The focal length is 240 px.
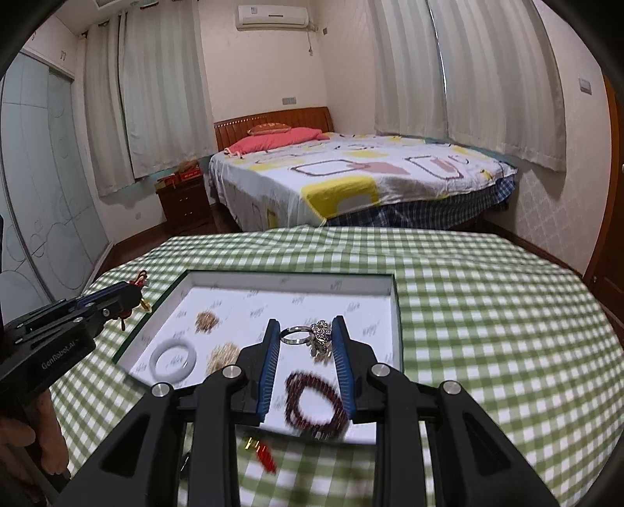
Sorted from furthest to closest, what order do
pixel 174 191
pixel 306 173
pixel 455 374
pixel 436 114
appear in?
pixel 174 191 → pixel 436 114 → pixel 306 173 → pixel 455 374

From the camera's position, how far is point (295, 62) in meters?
2.021

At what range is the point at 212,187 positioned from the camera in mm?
2254

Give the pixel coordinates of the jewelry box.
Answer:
(394, 308)

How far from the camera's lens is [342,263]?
37.1 cm

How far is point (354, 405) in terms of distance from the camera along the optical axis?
0.209 feet

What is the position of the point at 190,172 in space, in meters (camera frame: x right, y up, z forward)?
(-1.046, 0.869, 1.895)

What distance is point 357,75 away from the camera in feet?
5.902

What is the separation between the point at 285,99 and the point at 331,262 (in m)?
2.684

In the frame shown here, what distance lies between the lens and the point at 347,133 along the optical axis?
237.0cm

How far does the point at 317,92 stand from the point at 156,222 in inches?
94.56

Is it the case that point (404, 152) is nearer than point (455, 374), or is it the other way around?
point (455, 374)

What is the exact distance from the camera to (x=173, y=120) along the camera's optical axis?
1.750 meters

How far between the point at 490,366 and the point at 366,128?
2474mm

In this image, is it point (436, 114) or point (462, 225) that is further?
point (436, 114)

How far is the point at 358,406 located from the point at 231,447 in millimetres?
38

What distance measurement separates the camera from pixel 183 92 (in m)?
1.640

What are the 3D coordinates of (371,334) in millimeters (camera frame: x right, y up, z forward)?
(76, -76, 259)
